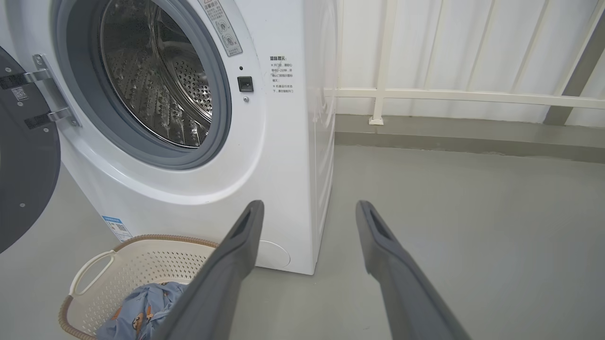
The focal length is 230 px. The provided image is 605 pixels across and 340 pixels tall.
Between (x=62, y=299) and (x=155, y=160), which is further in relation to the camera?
(x=62, y=299)

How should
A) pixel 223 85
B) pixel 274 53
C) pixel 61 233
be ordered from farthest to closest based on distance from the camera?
pixel 61 233 → pixel 223 85 → pixel 274 53

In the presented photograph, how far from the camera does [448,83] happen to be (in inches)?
40.36

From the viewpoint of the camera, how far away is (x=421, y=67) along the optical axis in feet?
3.352

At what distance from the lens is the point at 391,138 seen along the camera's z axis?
1072mm

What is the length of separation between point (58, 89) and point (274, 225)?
1.541 ft

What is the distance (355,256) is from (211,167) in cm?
41.5

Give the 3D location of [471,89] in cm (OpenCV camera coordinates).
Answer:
(72.7, -33.5, 98.8)

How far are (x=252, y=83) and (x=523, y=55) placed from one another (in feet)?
3.776

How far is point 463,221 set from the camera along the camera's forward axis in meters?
0.681

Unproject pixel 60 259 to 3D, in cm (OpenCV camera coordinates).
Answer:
(-69.1, 26.2, 65.5)

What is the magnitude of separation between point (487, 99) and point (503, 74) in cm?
11.9

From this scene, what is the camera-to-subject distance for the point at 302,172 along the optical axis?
382mm

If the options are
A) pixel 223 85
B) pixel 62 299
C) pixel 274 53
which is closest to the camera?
pixel 274 53

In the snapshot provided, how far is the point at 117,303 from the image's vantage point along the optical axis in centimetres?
49.5

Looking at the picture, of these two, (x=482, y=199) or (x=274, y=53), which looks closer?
(x=274, y=53)

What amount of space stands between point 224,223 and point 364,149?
0.763 m

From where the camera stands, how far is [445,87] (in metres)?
1.037

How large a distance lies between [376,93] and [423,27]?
0.308m

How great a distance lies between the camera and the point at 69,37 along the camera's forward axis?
1.202 feet

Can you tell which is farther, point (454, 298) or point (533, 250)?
point (533, 250)

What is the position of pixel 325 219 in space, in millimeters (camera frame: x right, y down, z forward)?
(78, 157, 725)

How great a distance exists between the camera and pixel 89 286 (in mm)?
450
